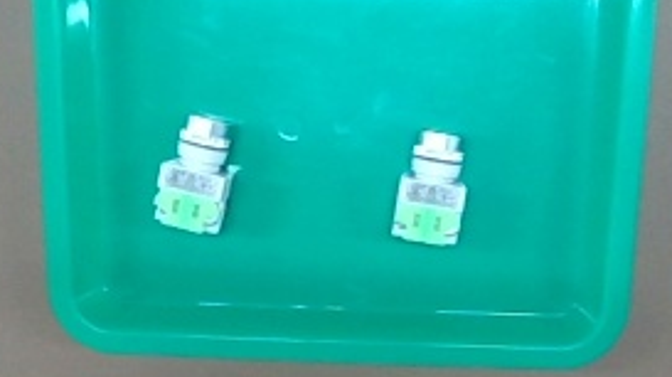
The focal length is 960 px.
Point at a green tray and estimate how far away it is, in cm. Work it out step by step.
Pixel: (343, 13)
Opposite edges: (43, 110), (643, 124)
Apparent size = √((643 - 43)² + (124 - 110)²) = 600 px
Physical size ≈ 32.9 cm
Depth = focal length · physical size / apparent size = 960 · 32.9 / 600 = 52.6 cm
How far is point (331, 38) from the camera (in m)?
0.539
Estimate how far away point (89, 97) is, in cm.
54.3
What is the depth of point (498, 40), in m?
0.537
